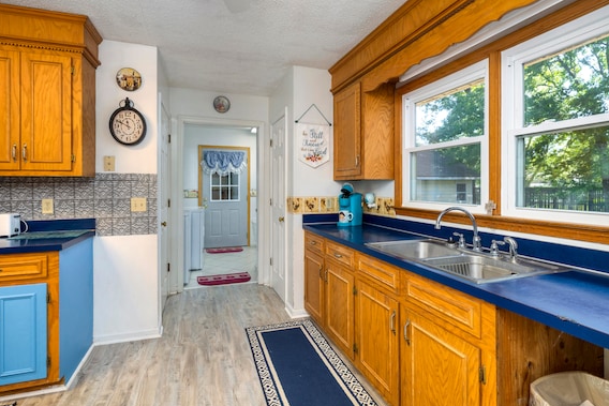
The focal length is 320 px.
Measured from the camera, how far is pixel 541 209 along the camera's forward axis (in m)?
1.65

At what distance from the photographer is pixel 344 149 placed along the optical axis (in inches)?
117

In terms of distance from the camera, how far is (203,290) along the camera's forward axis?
12.9ft

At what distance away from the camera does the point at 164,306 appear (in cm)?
336

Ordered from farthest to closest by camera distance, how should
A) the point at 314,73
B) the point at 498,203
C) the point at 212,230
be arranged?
the point at 212,230 → the point at 314,73 → the point at 498,203

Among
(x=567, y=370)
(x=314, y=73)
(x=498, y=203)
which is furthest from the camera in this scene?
(x=314, y=73)

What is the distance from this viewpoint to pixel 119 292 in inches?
103

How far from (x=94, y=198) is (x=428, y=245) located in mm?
2514

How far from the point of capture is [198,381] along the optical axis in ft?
6.91

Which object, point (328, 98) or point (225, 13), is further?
point (328, 98)

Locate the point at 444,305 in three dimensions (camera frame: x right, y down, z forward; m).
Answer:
(0.59, 0.43, 1.38)

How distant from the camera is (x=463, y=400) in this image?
1.30m

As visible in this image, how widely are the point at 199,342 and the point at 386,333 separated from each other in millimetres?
1594

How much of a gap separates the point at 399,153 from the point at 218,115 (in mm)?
2214

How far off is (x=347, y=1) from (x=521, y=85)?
1124 mm

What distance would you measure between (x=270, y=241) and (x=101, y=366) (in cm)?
210

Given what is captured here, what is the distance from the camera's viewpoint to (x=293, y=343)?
102 inches

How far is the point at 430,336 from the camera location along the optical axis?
148 cm

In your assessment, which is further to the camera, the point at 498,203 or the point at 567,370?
the point at 498,203

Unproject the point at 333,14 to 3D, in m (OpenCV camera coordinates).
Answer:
(0.20, -1.27, 2.13)

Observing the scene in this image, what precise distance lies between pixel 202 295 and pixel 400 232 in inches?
95.7

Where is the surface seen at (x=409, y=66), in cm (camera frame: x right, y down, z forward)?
(69, -90, 210)

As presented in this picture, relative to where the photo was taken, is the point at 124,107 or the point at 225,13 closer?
the point at 225,13
